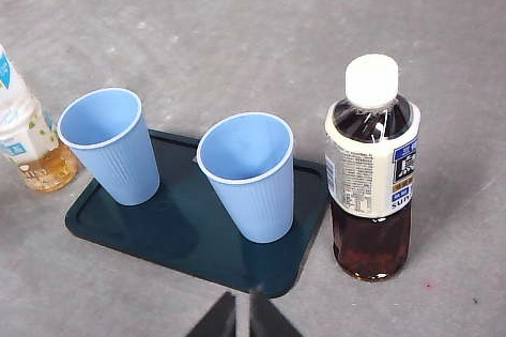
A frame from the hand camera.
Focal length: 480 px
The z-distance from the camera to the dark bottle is 31.5 cm.
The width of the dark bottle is 6.0 cm.
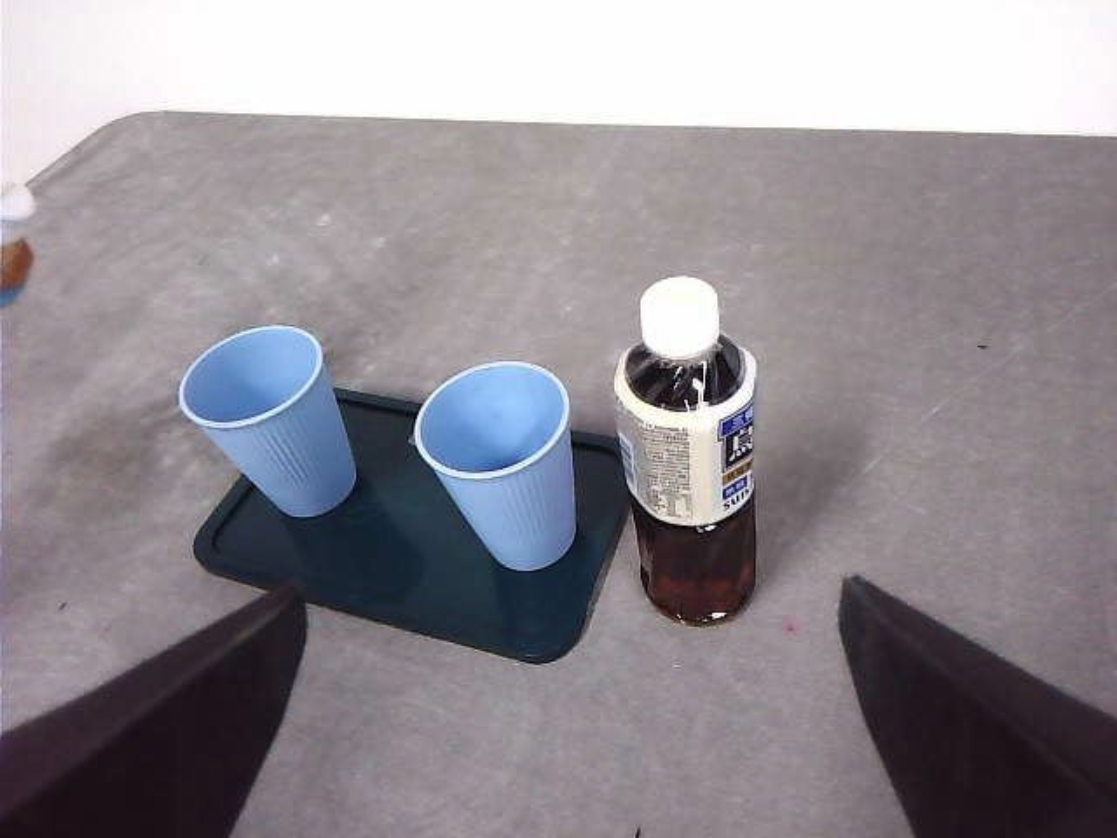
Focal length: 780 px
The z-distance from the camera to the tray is 47.4 cm.
